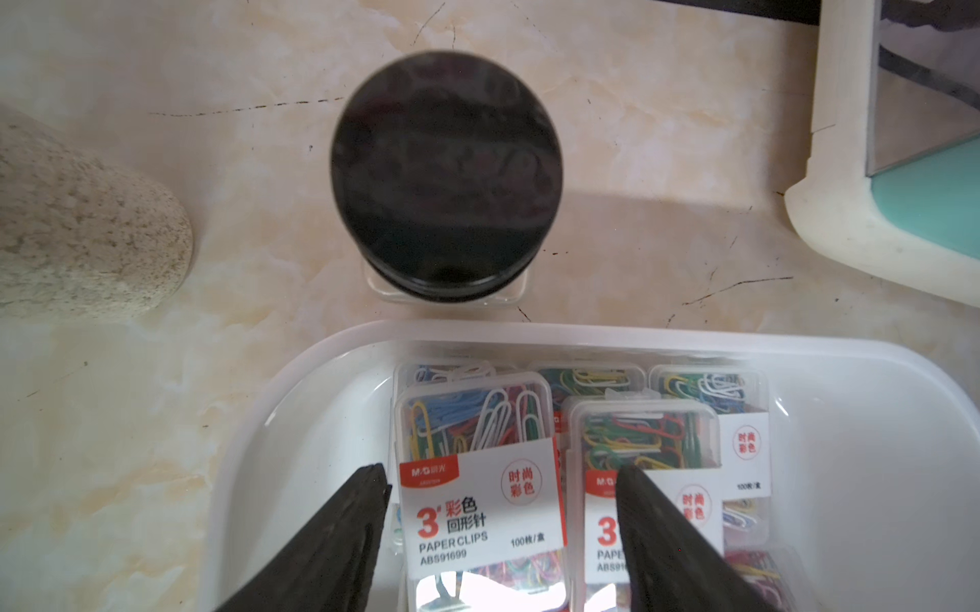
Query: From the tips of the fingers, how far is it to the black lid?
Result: 82 millimetres
